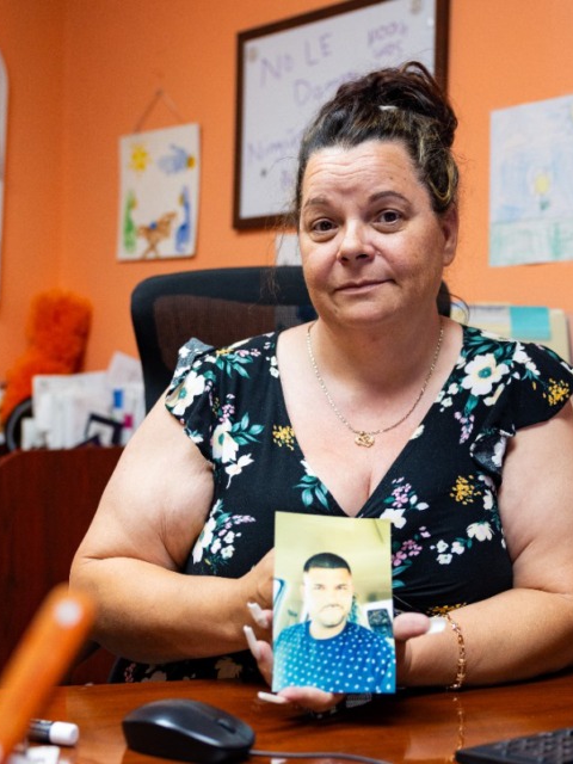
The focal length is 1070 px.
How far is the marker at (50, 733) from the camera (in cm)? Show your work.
Edge pixels: (29, 729), (79, 737)
Physical size across the view: about 3.8 cm
Size in the image = sqrt((79 - 29)^2 + (737 - 729)^2) = 51 px
Depth = focal length * physical size / size in the image = 1070 * 3.8 / 51 = 79.7 cm
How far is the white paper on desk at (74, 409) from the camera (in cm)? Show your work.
Edge pixels: (32, 408), (110, 408)
Physical size across the view: about 19.4 cm
Size in the image = 110 - 32 = 78 px
Depth = focal length * physical size / size in the image = 1070 * 19.4 / 78 = 266.1 cm
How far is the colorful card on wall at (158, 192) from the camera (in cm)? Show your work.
Edge pixels: (159, 129), (158, 260)
Physical size across the view: about 34.8 cm
Size in the image = sqrt((159 - 158)^2 + (260 - 129)^2) = 131 px
Depth = focal length * physical size / size in the image = 1070 * 34.8 / 131 = 284.2 cm
